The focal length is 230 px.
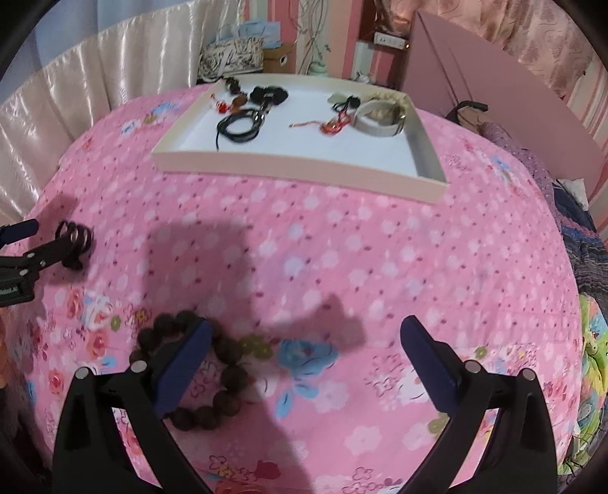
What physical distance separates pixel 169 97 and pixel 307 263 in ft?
1.489

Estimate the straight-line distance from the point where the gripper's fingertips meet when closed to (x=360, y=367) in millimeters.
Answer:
67

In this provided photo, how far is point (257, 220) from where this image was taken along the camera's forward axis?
0.210 meters

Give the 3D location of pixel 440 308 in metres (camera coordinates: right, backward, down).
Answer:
(0.119, -0.176, 0.052)

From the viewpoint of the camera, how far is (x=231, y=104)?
31.5 centimetres

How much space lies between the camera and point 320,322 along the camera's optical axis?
168 mm

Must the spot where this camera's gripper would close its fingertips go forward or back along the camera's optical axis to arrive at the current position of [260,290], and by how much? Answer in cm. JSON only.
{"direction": "forward", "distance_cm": 4.9}

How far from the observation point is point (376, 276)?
0.189 m

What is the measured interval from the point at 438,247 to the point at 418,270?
3.9 cm

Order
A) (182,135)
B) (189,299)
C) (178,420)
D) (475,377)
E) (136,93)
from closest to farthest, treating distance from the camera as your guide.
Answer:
(475,377) < (178,420) < (189,299) < (182,135) < (136,93)

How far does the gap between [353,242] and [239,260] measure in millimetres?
99

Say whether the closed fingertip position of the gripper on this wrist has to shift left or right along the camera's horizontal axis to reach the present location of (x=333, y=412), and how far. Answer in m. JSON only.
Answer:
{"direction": "right", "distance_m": 0.019}

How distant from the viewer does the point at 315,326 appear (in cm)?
16.6

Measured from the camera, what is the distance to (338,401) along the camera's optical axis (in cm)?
13.9

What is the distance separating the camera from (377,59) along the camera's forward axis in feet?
2.740

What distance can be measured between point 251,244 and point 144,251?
0.357ft

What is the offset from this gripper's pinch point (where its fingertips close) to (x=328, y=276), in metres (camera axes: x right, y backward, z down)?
(0.018, -0.058, -0.015)

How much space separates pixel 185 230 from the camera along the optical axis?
20.1cm

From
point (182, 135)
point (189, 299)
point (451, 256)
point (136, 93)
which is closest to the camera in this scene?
point (189, 299)

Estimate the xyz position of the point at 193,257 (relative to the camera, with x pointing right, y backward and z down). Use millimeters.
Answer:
(-97, -188, 6)

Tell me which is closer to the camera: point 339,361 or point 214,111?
point 339,361

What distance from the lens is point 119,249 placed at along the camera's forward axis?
186mm

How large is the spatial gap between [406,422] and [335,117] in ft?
1.222

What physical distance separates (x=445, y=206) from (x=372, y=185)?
9.5cm

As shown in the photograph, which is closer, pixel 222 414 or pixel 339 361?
pixel 222 414

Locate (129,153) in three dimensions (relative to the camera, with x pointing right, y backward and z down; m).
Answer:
(-0.263, -0.256, -0.144)
